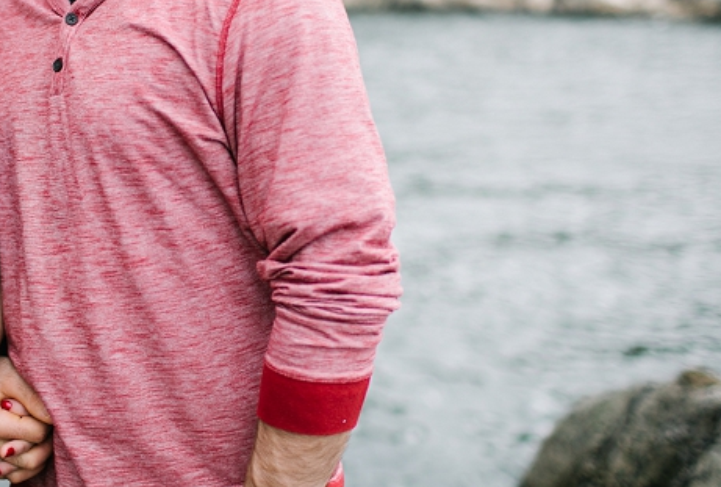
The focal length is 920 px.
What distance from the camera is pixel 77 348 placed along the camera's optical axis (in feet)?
4.67

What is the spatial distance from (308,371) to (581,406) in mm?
2921

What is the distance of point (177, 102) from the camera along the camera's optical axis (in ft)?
4.33

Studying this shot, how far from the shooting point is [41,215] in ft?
4.58

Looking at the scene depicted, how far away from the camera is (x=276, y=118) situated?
1273mm

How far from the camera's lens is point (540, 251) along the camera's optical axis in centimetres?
1120

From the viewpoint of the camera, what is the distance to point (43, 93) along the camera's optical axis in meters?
1.38

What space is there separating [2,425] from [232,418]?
0.37m

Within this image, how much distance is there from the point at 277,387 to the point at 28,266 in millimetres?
440

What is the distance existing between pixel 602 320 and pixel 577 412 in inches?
224

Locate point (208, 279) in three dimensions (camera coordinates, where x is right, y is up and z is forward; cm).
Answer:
(-23, -6, 140)

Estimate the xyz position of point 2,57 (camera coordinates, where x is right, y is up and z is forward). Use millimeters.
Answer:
(-591, 307, 1459)

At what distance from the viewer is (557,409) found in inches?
292

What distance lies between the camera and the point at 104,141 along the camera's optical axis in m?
1.33

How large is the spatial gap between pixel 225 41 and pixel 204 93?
0.08 m

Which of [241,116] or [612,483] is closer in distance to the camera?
[241,116]

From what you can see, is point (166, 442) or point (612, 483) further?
point (612, 483)

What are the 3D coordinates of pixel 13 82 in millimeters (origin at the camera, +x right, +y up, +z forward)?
(-557, 258, 1421)

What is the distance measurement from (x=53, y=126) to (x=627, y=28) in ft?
128

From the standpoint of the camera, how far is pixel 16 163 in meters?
1.40

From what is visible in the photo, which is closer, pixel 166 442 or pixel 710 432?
pixel 166 442
